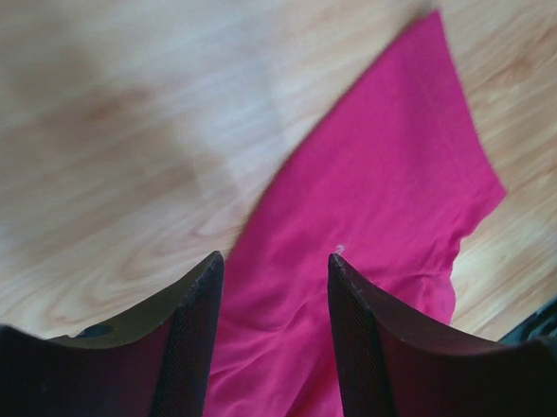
How far does pixel (108, 392) lie from the point of view of this shot?
~2.1 inches.
I want to know how far pixel (234, 413) is from pixel (281, 356).
~1.5 inches.
How far apart are pixel (427, 282) and pixel (359, 408) in real space, point to point?
~8.0 inches.
Please tell me the depth of pixel (469, 93) as seen from the camera.
~8.6 inches.
